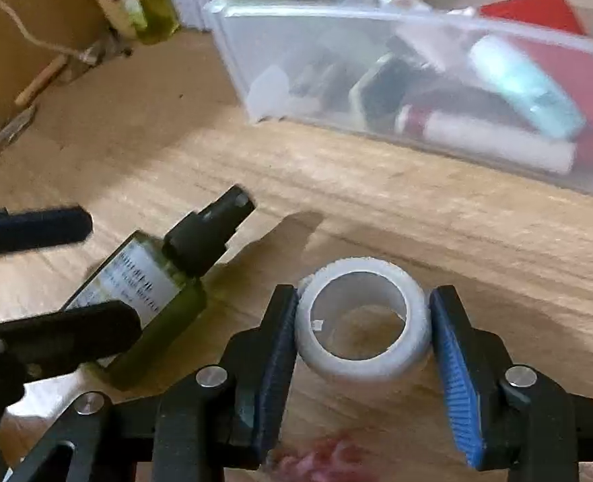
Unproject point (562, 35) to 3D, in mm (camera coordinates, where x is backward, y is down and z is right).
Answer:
(-103, -66, 85)

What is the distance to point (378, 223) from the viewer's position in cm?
17.5

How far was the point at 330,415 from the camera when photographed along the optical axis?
5.28 inches

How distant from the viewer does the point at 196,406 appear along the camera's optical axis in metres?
0.074

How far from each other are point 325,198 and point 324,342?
0.299ft

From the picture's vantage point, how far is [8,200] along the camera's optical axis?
11.19 inches

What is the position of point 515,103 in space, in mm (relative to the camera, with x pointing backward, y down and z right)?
(-136, -52, 82)

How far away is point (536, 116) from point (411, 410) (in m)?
0.118

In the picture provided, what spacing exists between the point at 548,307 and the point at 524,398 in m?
0.080

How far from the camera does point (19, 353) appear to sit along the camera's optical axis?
0.097 m

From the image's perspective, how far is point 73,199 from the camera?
0.830 ft

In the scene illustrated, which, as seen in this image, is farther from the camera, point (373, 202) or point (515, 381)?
point (373, 202)

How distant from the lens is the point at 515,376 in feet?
0.240

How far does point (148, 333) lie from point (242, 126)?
5.68 inches

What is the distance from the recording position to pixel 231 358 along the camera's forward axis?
92mm

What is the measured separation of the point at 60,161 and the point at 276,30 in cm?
21.7

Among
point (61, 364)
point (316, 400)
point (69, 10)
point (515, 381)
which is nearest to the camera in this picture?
point (515, 381)

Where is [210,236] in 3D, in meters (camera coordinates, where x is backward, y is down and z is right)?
(-0.163, -0.001, -0.034)

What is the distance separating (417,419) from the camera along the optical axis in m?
0.124

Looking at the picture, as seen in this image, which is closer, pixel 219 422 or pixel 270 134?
pixel 219 422

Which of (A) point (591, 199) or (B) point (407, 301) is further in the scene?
(A) point (591, 199)

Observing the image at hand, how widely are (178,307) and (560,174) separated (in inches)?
6.50

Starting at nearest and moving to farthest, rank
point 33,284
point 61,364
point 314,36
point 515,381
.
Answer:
point 515,381 < point 61,364 < point 314,36 < point 33,284
